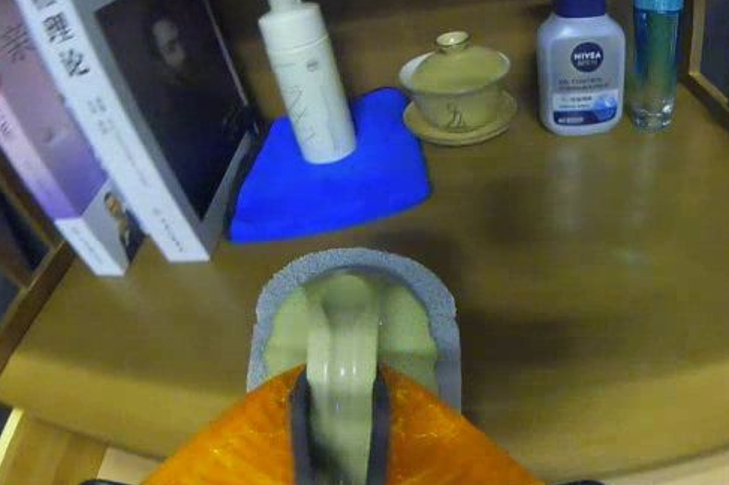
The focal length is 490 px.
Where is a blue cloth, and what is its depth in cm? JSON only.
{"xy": [304, 199], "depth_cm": 31.8}
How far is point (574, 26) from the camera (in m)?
0.281
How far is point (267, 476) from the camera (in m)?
0.078
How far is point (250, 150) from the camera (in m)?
0.396
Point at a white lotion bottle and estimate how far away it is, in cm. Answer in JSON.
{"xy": [298, 47], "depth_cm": 30.3}
